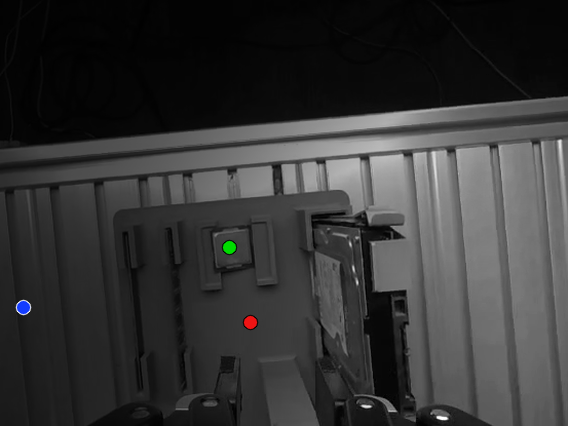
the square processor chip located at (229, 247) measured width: 3.3cm
